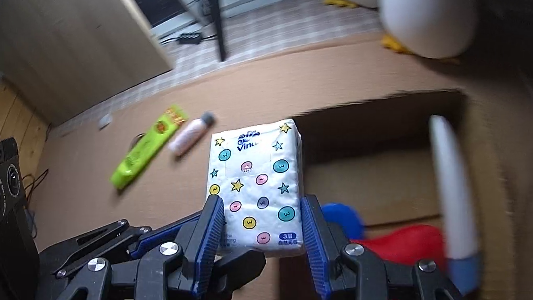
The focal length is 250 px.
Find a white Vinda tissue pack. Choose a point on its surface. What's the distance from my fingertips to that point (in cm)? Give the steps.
Where the fingertips would meet: at (263, 207), depth ≈ 12.9 cm
White Vinda tissue pack: at (256, 181), depth ≈ 12.1 cm
Forward = object depth - fingertip depth = 12.1 - 12.9 = -0.8 cm
Right of the fingertips ≈ -0.4 cm
Down from the fingertips ≈ -1.6 cm
Total distance = √(forward² + right² + down²) = √((-0.8)² + (-0.4)² + (-1.6)²) = 1.8 cm
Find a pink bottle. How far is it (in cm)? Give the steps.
Location: (191, 134)
Edges: (171, 154), (213, 113)
Span in pixels = √((213 - 171)² + (154 - 113)²) = 59 px
True span ≈ 7.7 cm
Distance = focal length × true span / span in pixels = 250 × 7.7 / 59 = 32.6 cm
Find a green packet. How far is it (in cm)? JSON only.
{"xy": [147, 150], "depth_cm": 34.1}
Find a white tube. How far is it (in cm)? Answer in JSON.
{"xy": [453, 181], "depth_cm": 14.7}
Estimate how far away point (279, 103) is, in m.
0.298
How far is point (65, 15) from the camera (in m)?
0.324
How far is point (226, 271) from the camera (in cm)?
9.2
